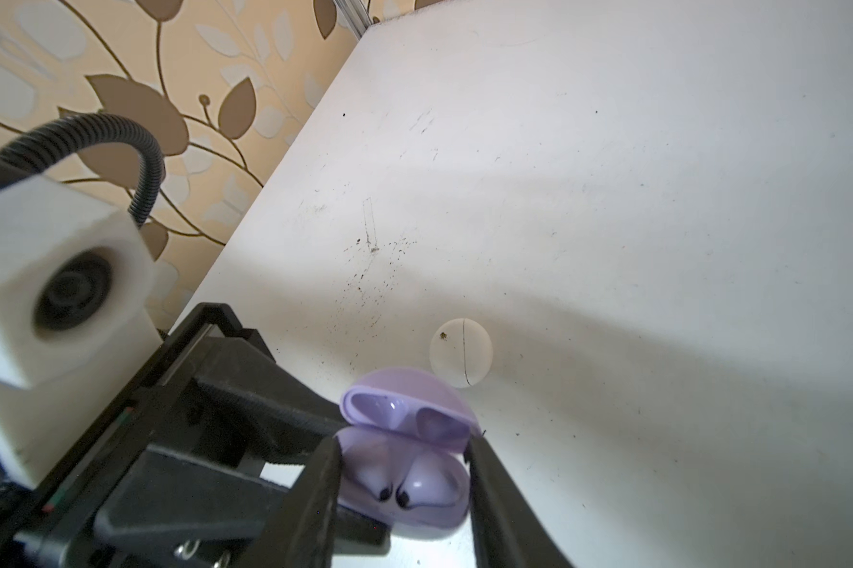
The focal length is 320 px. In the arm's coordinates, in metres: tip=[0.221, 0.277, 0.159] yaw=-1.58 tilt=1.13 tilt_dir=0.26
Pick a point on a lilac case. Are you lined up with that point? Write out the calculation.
Lilac case: at (447, 495)
Where the gripper would land if lowered vertically: (407, 457)
Gap right in the image ≈ 0.009 m
Gap up in the image ≈ -0.009 m
Image right, in the arm's axes = (cos(yaw), sin(yaw)) = (cos(-1.58), sin(-1.58)) = (-0.009, -1.000)
Image up, in the arm's axes = (-sin(yaw), cos(yaw)) = (1.000, -0.009)
Move = gap right × image right + gap up × image up = 0.009 × (-0.009, -1.000) + (-0.009) × (1.000, -0.009) = (-0.009, -0.009) m
Target = tip + move = (0.221, 0.277) + (-0.009, -0.009) = (0.212, 0.268) m
Length of the move = √((-0.009)² + (-0.009)²) = 0.013 m
Lined up (within 0.02 m)? 0.013 < 0.02, so yes
